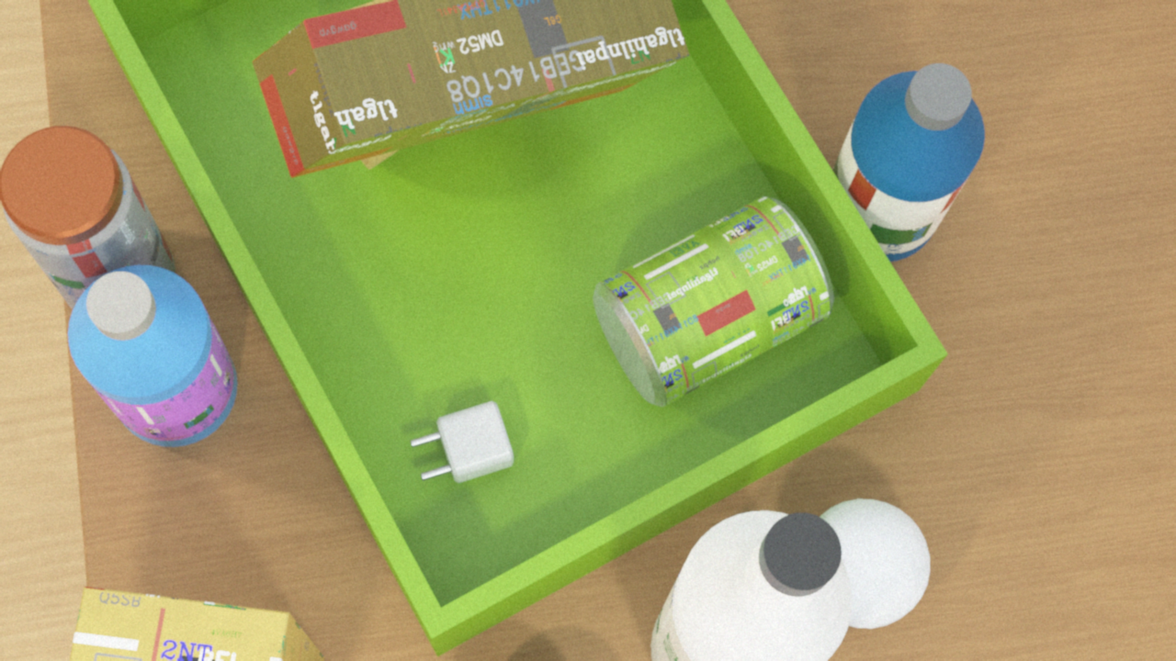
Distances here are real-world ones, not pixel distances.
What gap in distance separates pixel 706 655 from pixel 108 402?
1.114 ft

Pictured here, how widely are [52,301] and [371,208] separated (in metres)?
0.83

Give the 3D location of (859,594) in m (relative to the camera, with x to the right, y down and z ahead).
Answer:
(0.137, 0.133, 0.984)

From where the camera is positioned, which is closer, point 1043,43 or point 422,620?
point 422,620

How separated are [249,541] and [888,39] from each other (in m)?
0.46

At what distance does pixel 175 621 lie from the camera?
2.823 feet

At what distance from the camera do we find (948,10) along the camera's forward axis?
1142 millimetres

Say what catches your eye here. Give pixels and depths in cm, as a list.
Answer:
- box (450,69): 94.7 cm
- jar (77,209): 92.8 cm

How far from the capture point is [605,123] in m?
1.11

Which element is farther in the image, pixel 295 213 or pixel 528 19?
pixel 295 213

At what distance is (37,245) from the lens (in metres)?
0.94

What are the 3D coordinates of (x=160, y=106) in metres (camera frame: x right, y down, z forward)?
(-0.225, -0.118, 1.028)

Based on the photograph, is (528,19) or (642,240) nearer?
(528,19)

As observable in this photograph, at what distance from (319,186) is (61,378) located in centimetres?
80.1

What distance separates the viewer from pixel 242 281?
100.2 cm

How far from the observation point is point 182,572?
3.393 ft

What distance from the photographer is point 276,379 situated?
1065 mm

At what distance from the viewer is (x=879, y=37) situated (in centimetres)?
113.5
